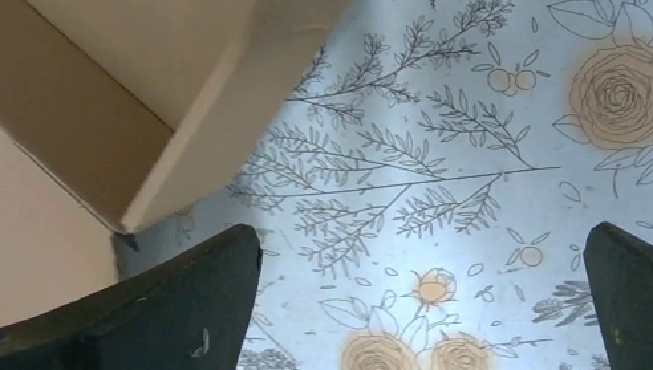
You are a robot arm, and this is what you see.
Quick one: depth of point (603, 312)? 12.8 cm
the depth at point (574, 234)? 22.8 cm
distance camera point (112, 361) 8.7 cm
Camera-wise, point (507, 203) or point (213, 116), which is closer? Point (213, 116)
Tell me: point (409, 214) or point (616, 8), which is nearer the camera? Point (616, 8)
